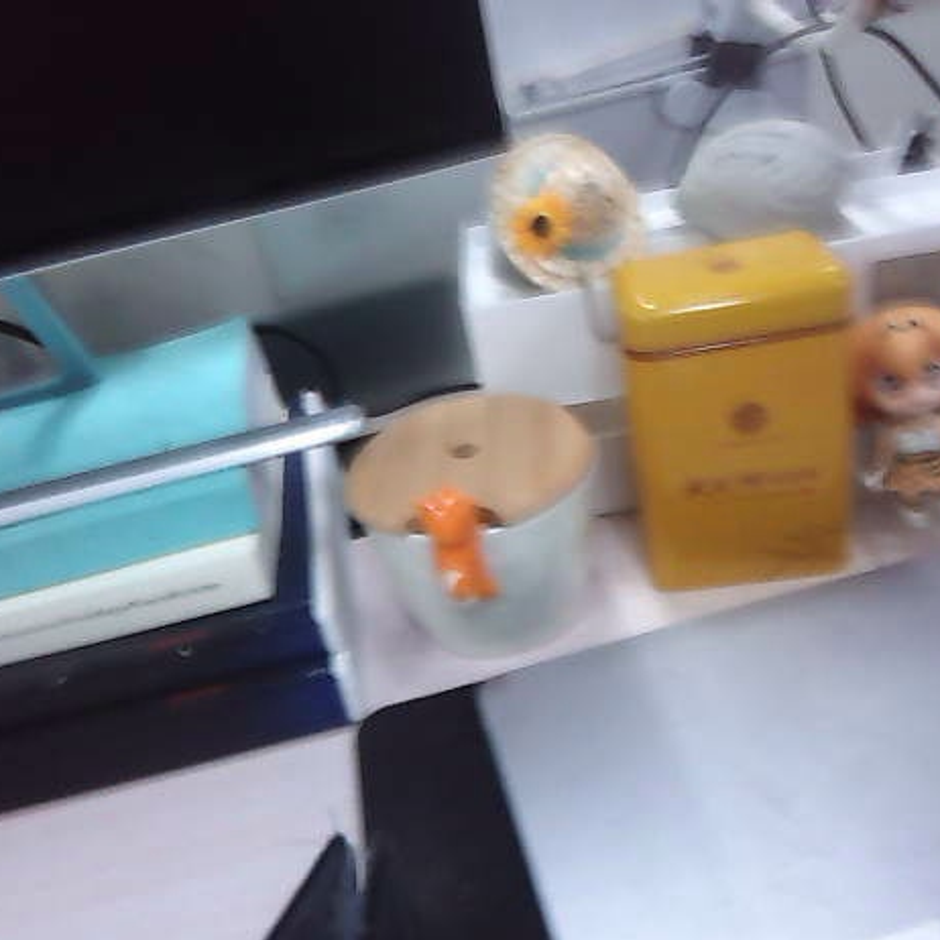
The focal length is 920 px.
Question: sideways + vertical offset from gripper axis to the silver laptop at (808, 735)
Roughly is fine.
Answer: Move the gripper 12 centimeters right and 15 centimeters down.

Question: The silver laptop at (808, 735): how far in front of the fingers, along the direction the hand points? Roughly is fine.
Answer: Looks like 16 centimeters.

